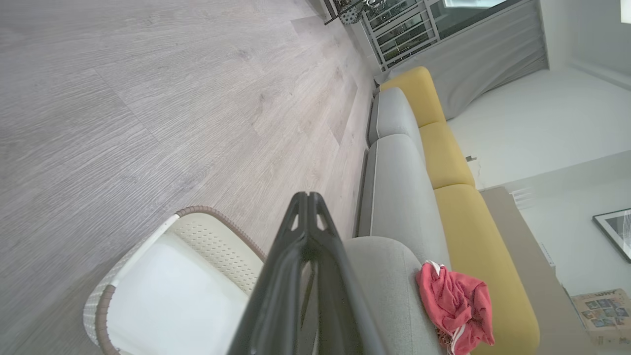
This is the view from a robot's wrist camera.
Query: Looking at this photo, what's the depth of the surface at (55, 37)? In metres, please. Round it.
Result: ~0.4 m
Query: Compute the norm of the vector from the surface at (342, 86) to the surface at (523, 191). In metres, please. Round it.
Result: ~1.8 m
Query: How much distance separates the camera from the surface at (342, 86)? In metres, please. Round it.
Result: ~2.0 m
Query: Depth reading at the surface at (362, 112)? In metres, please. Round it.
Result: ~2.2 m
Query: Need depth of the surface at (476, 123) from the camera. In metres, please. Round it.
Result: ~3.0 m
